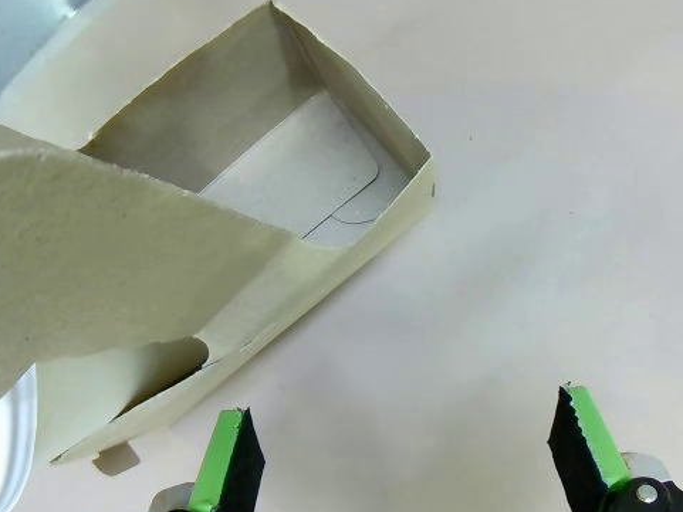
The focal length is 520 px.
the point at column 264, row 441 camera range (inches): 9.6
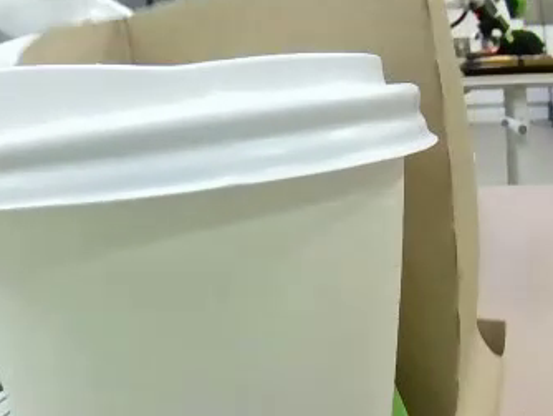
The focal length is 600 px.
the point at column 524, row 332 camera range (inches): 15.4
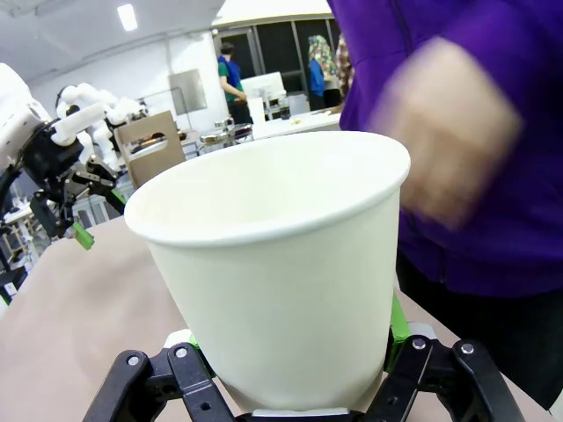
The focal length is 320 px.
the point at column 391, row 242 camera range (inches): 3.1
